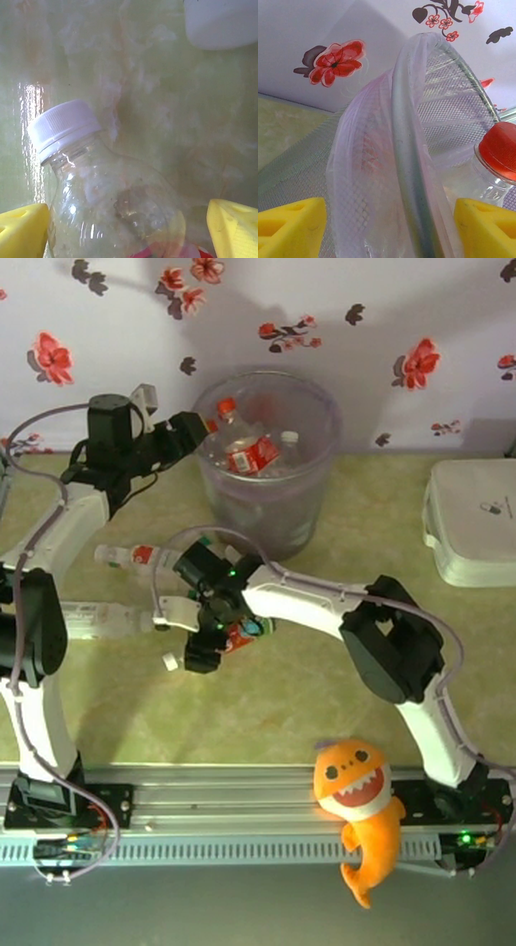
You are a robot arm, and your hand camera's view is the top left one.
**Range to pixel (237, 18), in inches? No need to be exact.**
The estimated depth of pixel (237, 18) from the camera is 3 in.

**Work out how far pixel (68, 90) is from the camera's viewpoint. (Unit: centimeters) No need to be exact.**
The camera is separated from pixel (68, 90) by 13 cm.

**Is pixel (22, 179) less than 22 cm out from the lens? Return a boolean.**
True

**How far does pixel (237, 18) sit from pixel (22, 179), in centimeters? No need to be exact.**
Measured in 3D, the distance from pixel (22, 179) to pixel (237, 18) is 14 cm.

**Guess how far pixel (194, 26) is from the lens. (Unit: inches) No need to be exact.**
Pixel (194, 26) is at a depth of 4 in.

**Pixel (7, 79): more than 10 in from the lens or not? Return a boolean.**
False

